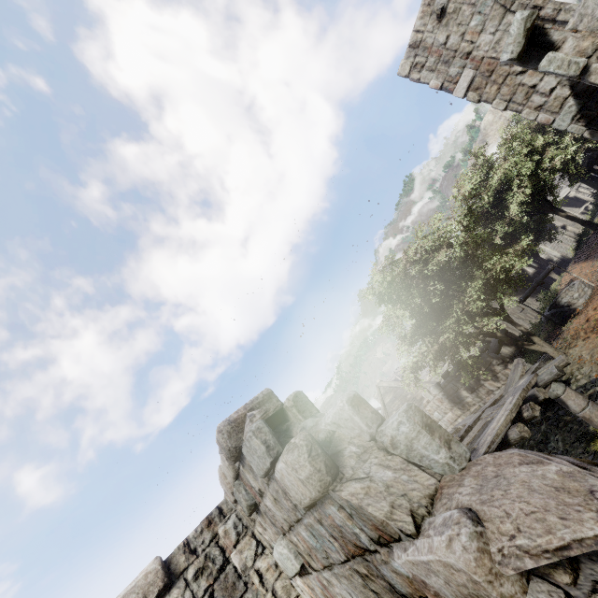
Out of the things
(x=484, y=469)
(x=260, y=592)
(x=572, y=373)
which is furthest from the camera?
(x=572, y=373)

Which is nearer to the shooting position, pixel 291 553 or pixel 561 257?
pixel 291 553

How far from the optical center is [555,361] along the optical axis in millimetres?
8016

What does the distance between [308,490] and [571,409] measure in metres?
8.64

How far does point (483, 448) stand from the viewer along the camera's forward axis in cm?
559

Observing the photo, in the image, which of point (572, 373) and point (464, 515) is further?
point (572, 373)

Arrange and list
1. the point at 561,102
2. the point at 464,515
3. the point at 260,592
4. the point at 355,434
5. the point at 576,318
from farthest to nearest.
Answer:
the point at 576,318
the point at 561,102
the point at 260,592
the point at 355,434
the point at 464,515

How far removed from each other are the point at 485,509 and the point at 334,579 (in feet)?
7.37

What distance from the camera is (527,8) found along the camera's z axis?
24.8 ft

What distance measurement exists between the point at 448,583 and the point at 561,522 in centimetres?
61

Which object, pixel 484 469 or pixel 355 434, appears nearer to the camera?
pixel 484 469

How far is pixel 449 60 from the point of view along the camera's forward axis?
912 centimetres

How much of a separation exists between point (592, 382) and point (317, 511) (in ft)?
36.7

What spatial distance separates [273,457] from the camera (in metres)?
2.58

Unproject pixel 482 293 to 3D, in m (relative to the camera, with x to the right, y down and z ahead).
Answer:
(6.52, -0.18, 10.62)

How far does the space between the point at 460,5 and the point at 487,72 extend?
1978 mm

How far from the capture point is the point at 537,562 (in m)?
1.17

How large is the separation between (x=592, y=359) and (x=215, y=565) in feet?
39.8

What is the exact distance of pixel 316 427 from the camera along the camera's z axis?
2723 mm

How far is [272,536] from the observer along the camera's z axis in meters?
3.99

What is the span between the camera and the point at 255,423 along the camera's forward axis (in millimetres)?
2781

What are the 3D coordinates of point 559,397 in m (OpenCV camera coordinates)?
(6.52, 2.47, 7.50)

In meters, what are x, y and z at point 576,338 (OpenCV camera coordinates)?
(10.16, 1.46, 10.97)
